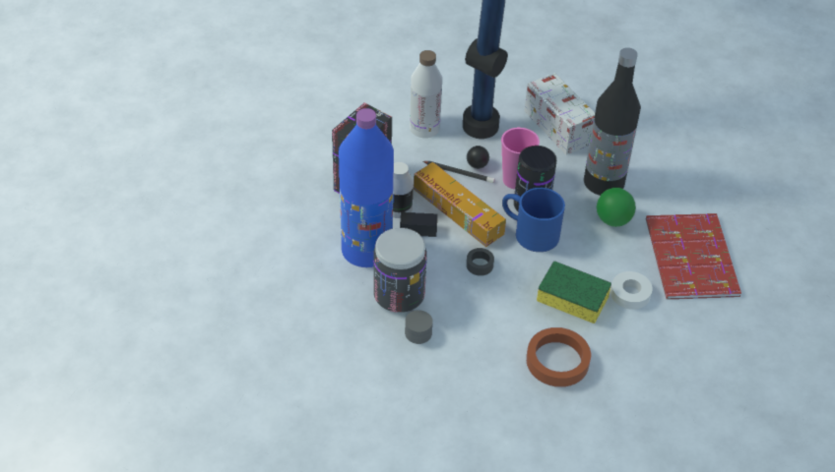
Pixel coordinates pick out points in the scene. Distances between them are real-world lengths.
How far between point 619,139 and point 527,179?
0.175 meters

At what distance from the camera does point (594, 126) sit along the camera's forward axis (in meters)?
2.229

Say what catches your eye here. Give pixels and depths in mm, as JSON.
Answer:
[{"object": "jar", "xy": [400, 269], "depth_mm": 2039}, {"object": "bottle", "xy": [365, 189], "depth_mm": 2043}]

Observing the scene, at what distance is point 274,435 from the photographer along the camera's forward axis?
1.951m

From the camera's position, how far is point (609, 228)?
2.261m

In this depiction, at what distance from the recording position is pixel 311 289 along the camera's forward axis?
2148mm

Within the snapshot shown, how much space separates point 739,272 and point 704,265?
0.207 feet

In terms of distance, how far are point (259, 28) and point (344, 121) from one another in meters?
0.503

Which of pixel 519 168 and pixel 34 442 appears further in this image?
pixel 519 168

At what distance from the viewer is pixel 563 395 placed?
6.611ft

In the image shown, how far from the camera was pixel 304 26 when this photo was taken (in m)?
2.621

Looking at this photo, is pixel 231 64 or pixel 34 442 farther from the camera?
pixel 231 64

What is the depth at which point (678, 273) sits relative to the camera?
2.181 m

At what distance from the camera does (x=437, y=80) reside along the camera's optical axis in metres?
2.317

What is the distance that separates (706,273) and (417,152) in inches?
22.54

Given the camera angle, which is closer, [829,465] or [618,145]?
[829,465]

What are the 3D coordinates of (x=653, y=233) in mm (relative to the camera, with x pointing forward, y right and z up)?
(2243, 413, 4)

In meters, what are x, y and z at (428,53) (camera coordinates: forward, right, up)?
(2.298, 0.020, 0.328)
